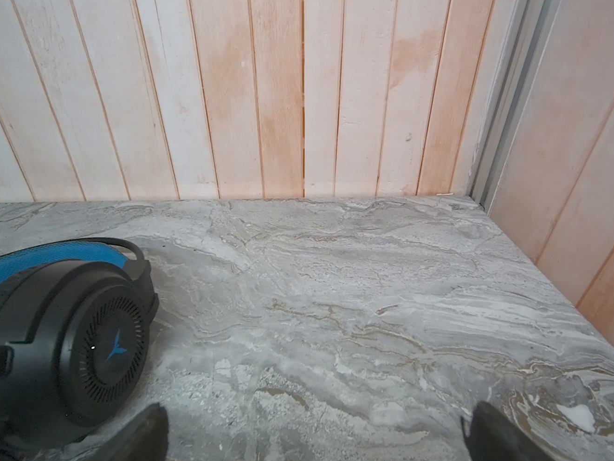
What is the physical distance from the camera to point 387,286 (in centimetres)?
30.9

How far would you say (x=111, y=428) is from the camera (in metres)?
0.20

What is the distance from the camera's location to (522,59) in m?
0.40

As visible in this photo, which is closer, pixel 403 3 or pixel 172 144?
pixel 403 3

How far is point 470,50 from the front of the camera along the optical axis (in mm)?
422

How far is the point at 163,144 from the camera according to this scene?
0.47 metres

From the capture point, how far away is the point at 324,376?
229mm

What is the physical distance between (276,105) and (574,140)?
0.37m

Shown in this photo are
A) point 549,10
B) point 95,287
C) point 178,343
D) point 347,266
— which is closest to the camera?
point 95,287

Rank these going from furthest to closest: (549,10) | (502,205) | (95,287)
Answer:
(502,205) > (549,10) > (95,287)

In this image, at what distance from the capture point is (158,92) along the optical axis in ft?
1.45

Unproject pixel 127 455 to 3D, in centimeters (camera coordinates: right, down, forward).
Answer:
(-4.1, 4.8, 7.0)

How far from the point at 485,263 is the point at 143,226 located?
412 millimetres

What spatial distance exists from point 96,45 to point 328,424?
49.1 centimetres

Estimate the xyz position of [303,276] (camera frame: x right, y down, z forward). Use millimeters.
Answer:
(-4, 45, 322)

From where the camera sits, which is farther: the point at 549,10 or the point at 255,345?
the point at 549,10

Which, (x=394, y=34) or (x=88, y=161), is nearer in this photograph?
(x=394, y=34)

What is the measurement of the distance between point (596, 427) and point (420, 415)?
0.12 meters

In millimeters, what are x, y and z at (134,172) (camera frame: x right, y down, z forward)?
(-263, -83, 490)

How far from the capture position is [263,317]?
277mm

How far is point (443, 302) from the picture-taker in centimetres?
29.0

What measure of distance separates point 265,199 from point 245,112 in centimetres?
12.6

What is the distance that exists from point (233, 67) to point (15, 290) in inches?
13.99
